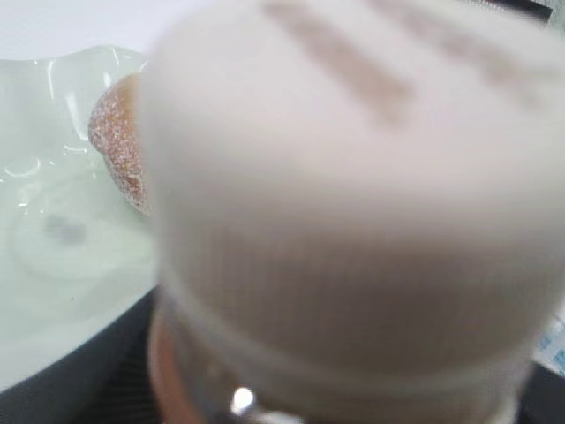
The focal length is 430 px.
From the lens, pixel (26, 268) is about 0.22 metres away.
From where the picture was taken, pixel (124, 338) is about 0.09 metres away.
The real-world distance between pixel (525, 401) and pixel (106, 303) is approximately 0.19 metres.
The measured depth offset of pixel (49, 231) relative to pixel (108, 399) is 0.17 metres.
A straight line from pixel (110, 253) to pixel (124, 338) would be 0.16 metres long.
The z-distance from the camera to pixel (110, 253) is 0.23 metres.
